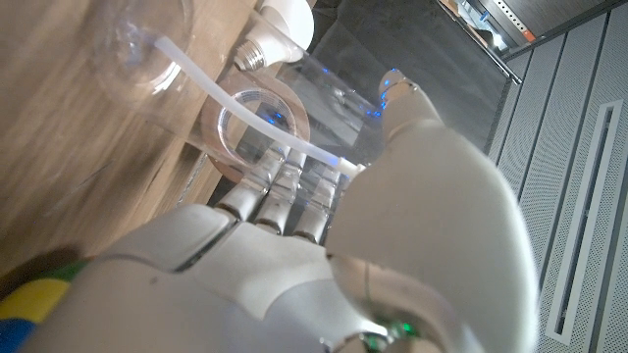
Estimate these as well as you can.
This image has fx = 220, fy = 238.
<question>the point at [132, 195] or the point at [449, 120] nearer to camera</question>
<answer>the point at [132, 195]</answer>
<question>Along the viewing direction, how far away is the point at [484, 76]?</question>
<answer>36.1 inches</answer>
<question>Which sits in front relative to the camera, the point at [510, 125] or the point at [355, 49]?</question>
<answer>the point at [355, 49]</answer>
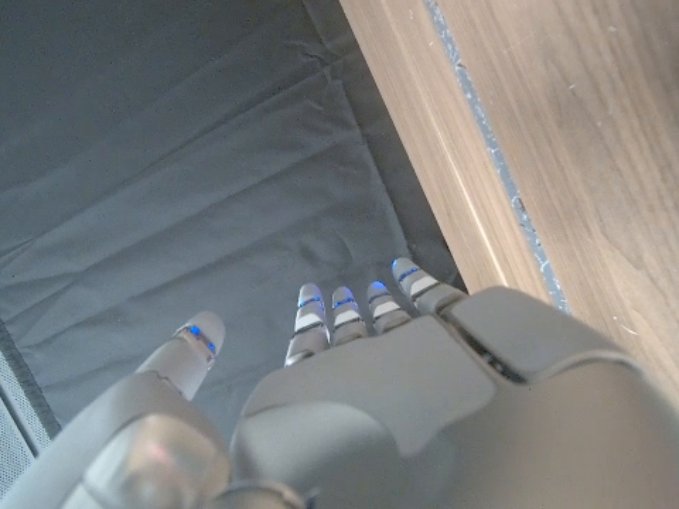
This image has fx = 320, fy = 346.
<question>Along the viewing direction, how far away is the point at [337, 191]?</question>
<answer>21.5 inches</answer>
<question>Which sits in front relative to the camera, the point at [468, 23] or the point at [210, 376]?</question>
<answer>the point at [468, 23]</answer>
